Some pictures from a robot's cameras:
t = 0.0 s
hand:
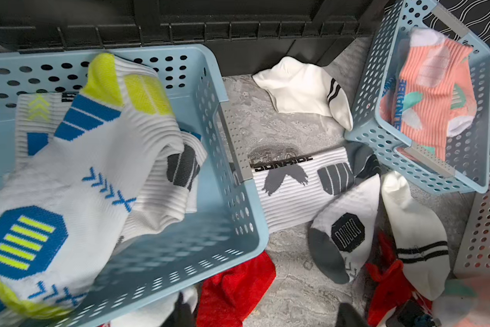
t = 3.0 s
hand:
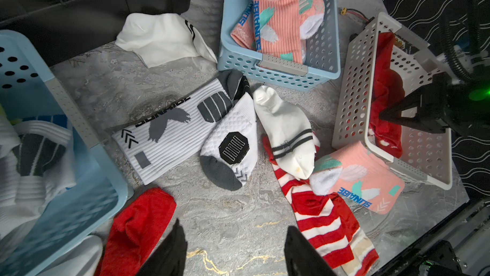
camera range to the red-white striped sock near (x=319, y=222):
12.4 inches
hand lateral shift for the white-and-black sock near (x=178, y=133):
left 3.7 inches
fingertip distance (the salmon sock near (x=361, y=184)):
12.4 inches
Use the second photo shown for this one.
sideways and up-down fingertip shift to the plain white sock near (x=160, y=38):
left 5.1 inches, up 3.5 inches
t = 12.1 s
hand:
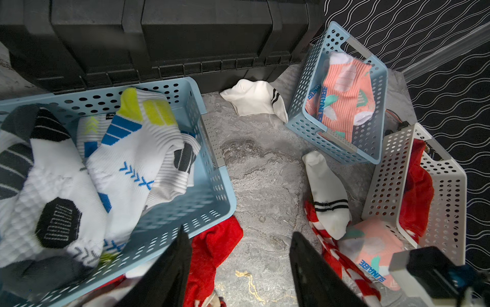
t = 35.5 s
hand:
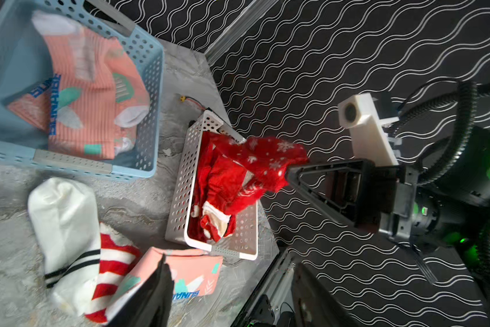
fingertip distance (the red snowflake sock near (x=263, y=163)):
6.1 inches
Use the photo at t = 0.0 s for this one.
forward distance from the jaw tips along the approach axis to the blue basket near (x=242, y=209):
6.3 inches
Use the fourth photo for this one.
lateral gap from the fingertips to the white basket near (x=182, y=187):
left 4.3 inches
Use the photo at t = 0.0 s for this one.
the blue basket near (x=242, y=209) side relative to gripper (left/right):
left
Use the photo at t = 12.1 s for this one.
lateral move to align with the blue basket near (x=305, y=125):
right 5.3 inches
